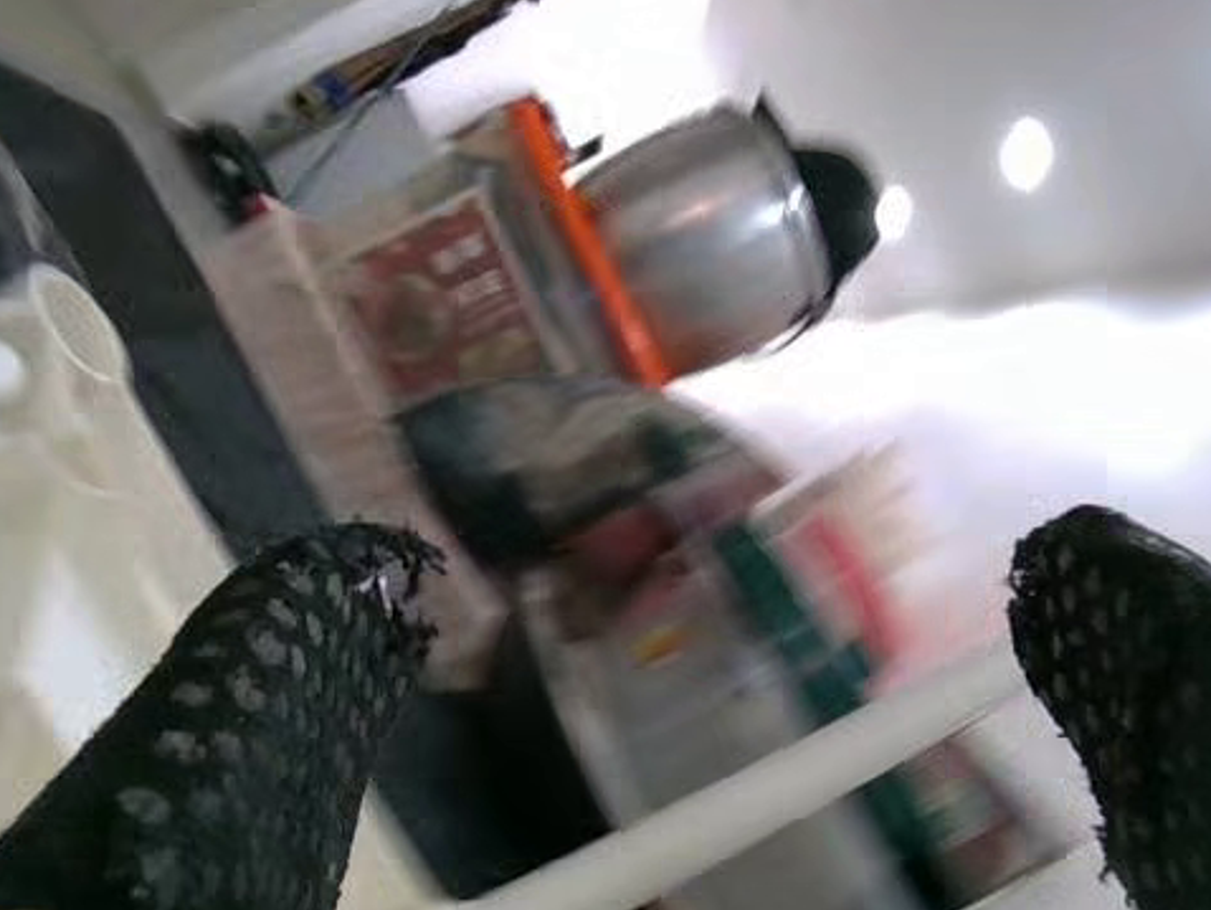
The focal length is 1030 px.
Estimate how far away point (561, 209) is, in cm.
99.5
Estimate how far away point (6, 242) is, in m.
0.450
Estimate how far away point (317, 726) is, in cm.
7.4
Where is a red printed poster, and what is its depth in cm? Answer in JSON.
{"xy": [437, 297], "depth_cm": 100.7}
